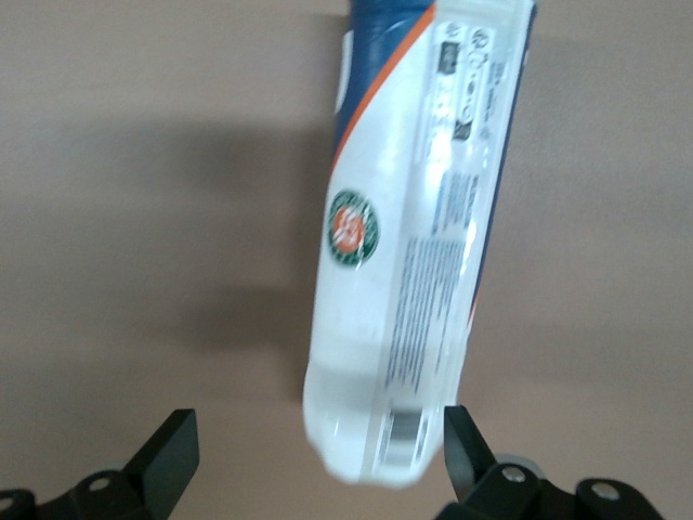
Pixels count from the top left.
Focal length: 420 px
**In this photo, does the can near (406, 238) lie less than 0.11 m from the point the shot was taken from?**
no

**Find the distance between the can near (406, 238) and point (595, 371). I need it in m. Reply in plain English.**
The segment joining the can near (406, 238) and point (595, 371) has a length of 0.175 m.

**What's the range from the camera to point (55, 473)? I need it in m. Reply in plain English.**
Measured from the camera, point (55, 473) is 0.270 m away.

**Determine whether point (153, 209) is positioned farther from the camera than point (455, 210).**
yes

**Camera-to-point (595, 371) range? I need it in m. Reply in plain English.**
The distance between the lens and point (595, 371) is 0.245 m.

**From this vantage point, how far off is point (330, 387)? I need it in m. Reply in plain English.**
The camera is separated from point (330, 387) by 0.169 m.

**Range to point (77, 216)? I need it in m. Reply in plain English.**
In this image, the depth of point (77, 216) is roughly 0.228 m.

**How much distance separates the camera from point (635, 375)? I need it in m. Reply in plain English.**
The distance from the camera to point (635, 375) is 0.246 m.

